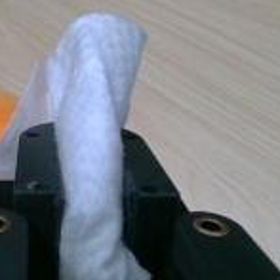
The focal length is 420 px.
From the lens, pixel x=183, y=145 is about 0.260 metres away.
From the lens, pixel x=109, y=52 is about 0.096 metres away.
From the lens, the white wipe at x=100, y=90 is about 0.090 metres away.
